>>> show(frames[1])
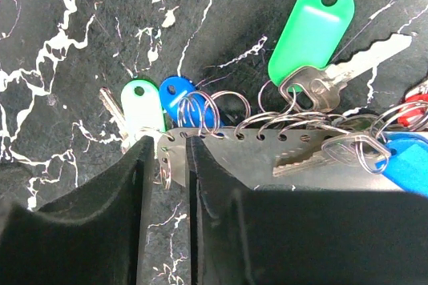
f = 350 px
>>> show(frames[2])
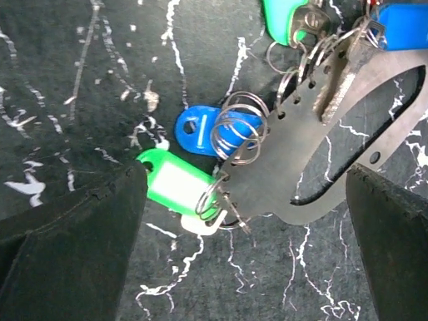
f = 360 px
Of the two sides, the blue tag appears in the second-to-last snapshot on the right.
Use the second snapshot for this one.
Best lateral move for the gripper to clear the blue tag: left.
